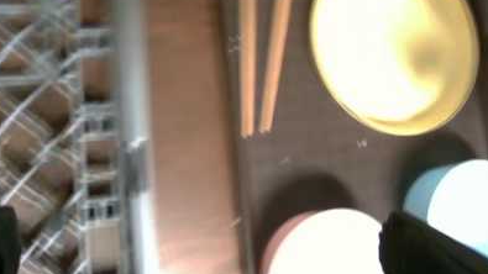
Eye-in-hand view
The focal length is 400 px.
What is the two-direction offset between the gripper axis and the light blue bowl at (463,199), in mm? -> 244 mm right, 185 mm down
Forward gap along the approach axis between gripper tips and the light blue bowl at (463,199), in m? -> 0.217 m
